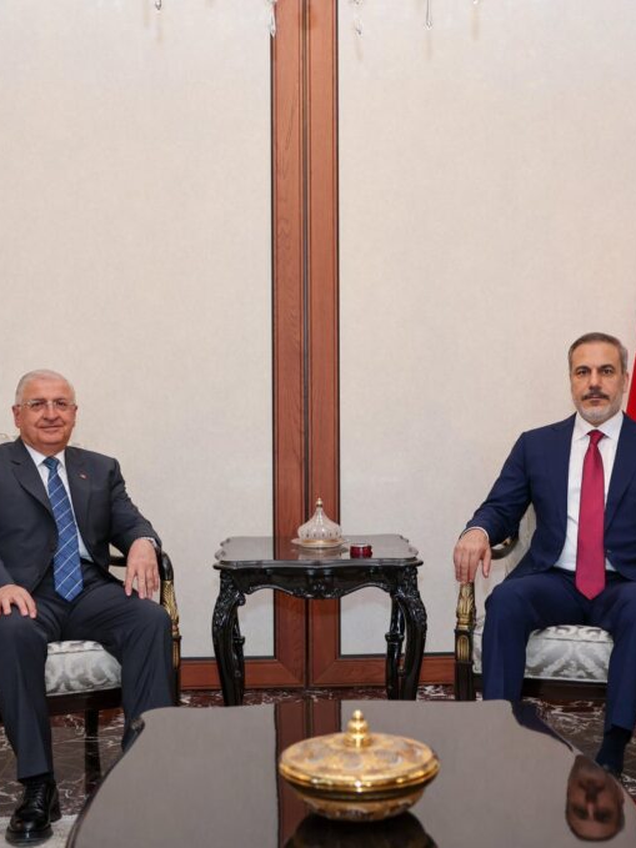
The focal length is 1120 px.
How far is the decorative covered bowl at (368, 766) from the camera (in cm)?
181.9
